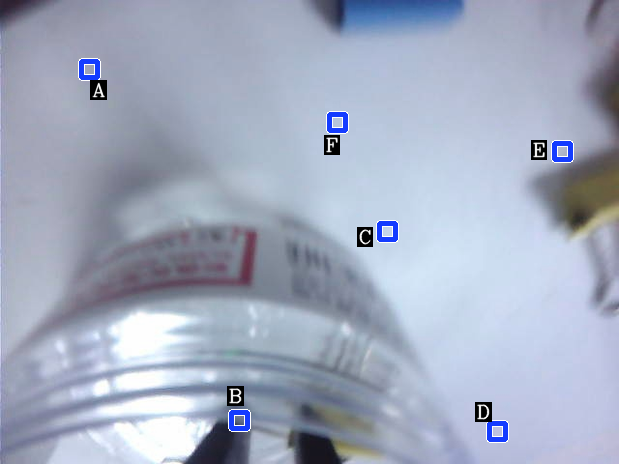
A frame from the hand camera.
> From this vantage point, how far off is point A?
0.096 meters.
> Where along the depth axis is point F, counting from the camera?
0.106 meters.
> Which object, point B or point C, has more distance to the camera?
Point C.
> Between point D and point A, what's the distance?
0.160 meters.
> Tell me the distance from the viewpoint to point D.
0.149 meters.
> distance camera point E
0.114 meters.
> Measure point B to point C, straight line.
0.059 meters.
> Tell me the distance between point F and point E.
0.059 meters.
